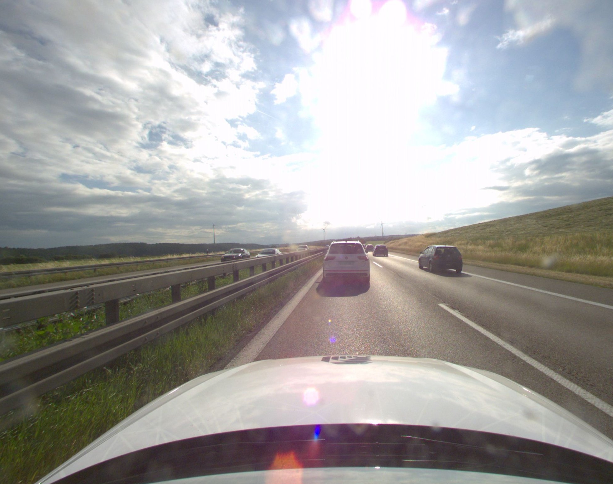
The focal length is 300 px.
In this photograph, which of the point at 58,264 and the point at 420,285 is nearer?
the point at 420,285

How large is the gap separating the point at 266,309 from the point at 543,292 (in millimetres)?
8189

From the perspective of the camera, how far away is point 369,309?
6738mm

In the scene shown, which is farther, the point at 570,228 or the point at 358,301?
the point at 570,228

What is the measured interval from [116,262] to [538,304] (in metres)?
26.5

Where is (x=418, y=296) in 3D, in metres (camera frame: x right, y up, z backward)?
(3.22, -1.52, -8.28)

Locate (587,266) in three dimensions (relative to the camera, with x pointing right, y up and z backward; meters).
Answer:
(14.50, -1.24, -13.93)

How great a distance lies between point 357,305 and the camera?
731 centimetres

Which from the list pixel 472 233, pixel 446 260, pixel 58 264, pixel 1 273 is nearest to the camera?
pixel 446 260

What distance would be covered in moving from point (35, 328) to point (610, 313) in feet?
30.9

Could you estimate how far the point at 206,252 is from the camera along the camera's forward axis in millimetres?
37208

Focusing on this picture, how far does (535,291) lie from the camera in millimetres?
8465

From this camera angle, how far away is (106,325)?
4.16m

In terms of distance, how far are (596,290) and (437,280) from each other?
4996 mm

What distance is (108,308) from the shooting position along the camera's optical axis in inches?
149

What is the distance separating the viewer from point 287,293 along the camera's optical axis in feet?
31.1

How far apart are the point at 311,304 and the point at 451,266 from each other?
971 centimetres

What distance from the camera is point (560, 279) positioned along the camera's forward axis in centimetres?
1159

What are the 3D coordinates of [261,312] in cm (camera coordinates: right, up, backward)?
(-97, -156, -688)

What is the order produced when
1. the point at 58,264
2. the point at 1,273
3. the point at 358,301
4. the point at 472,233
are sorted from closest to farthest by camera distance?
the point at 358,301 → the point at 1,273 → the point at 58,264 → the point at 472,233

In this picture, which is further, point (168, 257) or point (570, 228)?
point (570, 228)

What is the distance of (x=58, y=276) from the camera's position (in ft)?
61.3

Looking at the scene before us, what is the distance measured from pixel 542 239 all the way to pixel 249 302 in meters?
39.9
